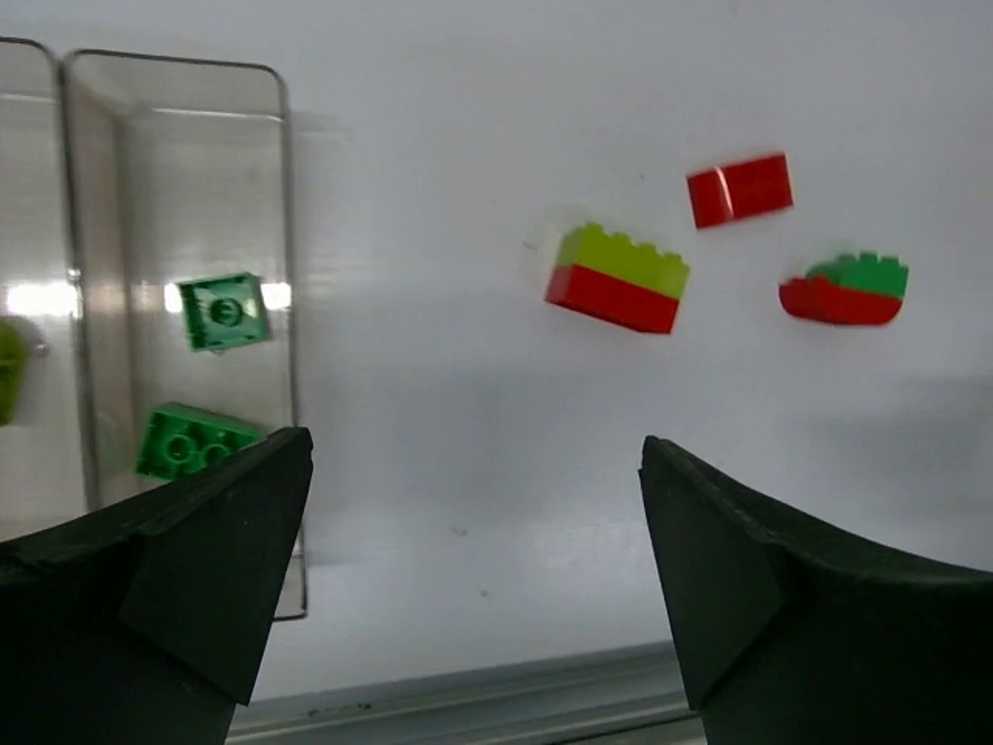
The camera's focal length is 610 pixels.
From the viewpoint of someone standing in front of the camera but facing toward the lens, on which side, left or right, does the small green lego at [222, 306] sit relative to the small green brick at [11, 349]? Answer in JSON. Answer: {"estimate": "left"}
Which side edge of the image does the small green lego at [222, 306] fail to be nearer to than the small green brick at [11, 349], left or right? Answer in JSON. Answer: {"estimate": "left"}
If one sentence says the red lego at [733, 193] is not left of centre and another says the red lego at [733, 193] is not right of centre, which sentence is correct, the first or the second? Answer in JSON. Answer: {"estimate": "the first"}
